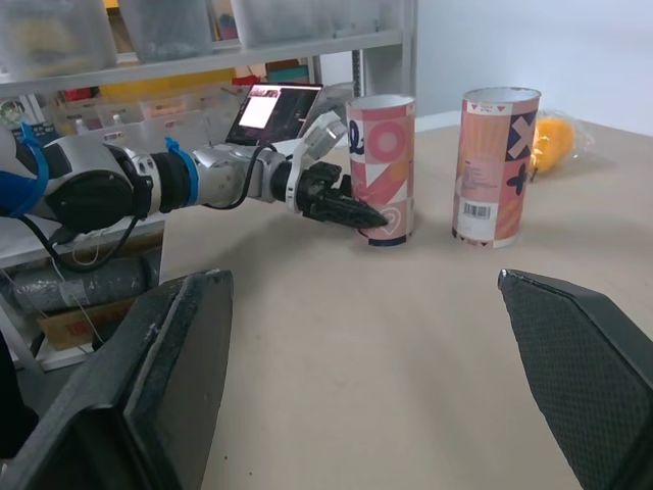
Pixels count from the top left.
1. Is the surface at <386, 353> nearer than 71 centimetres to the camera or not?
Yep
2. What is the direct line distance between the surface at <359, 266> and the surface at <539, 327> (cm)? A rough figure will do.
Straight line: 30 centimetres.
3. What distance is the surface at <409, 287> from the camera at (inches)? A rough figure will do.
I'd estimate 14 inches.
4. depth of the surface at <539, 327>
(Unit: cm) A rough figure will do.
Roughly 8 centimetres.
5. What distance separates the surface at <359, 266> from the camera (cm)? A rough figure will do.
39 centimetres.
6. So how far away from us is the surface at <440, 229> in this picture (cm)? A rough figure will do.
The depth is 44 centimetres.
